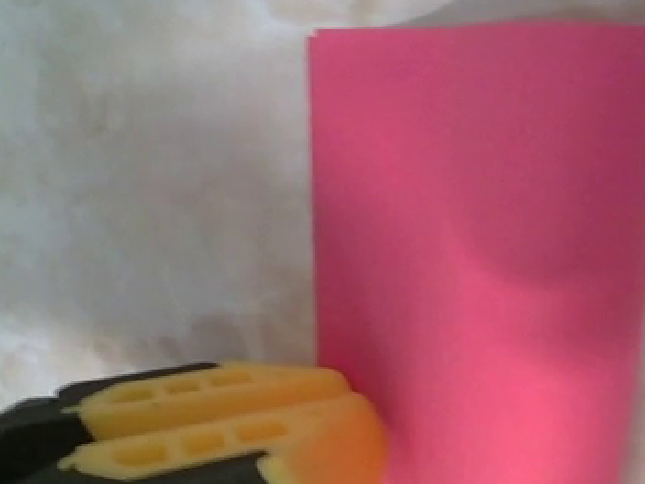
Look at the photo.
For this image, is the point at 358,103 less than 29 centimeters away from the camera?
Yes
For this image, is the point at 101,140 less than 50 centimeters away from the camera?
Yes
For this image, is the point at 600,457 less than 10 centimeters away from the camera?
No
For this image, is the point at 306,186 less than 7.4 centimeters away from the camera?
No
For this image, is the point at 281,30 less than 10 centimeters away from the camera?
No
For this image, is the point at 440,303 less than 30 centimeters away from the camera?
Yes
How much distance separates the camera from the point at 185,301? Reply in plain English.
That's 21.3 centimeters.
